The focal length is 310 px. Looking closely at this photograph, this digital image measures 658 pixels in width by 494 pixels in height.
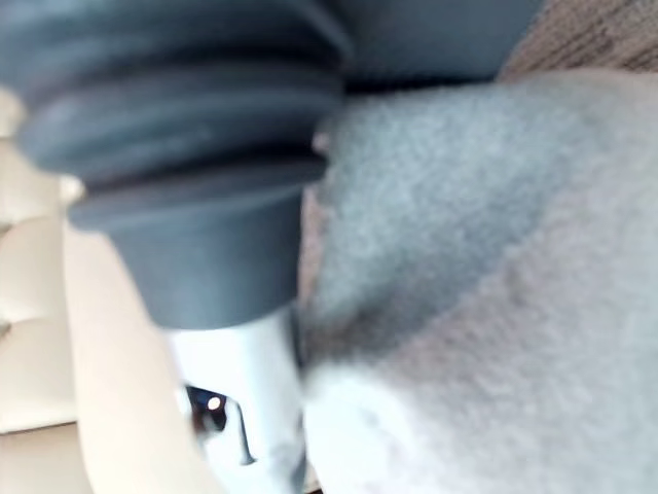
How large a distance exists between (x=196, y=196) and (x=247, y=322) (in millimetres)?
30

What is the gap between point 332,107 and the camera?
6.3 centimetres

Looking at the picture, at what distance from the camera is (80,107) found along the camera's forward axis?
0.270ft

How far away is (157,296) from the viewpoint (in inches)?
3.29

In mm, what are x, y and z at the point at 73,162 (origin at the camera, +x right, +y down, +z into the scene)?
(-61, -24, 76)

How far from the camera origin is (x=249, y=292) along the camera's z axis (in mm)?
69

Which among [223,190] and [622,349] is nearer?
[223,190]

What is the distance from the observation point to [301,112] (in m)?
0.09

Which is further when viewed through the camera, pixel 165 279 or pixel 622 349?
pixel 622 349

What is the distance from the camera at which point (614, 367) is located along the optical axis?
4.43 inches

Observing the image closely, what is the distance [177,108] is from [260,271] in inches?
2.45

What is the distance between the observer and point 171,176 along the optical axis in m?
0.07

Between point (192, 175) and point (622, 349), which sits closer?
point (192, 175)

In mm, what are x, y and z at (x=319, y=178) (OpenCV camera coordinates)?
(0, -19, 75)

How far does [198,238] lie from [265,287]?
0.02 m

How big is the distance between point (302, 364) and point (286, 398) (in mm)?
12

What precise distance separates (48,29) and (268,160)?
0.207 ft

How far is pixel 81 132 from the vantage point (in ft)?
0.26

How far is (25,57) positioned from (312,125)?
0.07 meters

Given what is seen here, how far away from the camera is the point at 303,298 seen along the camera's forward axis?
8.7 cm

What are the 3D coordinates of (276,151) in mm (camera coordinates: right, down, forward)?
(-12, -27, 80)
